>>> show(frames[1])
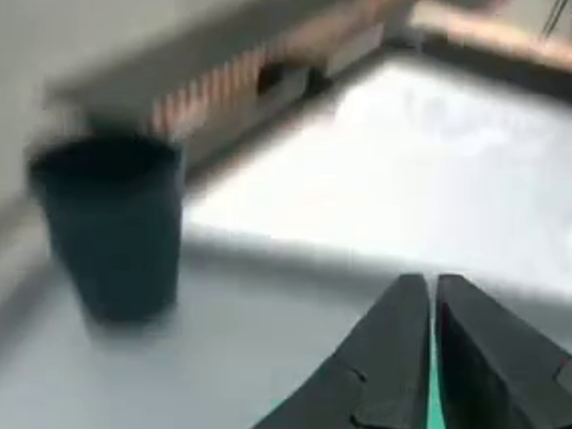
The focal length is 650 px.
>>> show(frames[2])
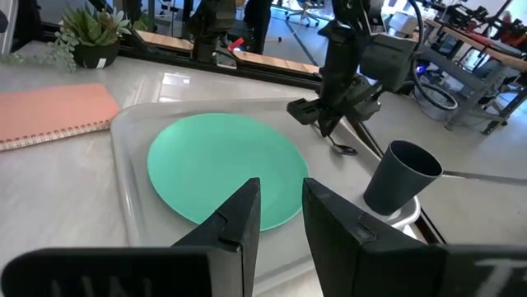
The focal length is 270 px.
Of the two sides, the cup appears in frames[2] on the right.
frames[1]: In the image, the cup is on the left.
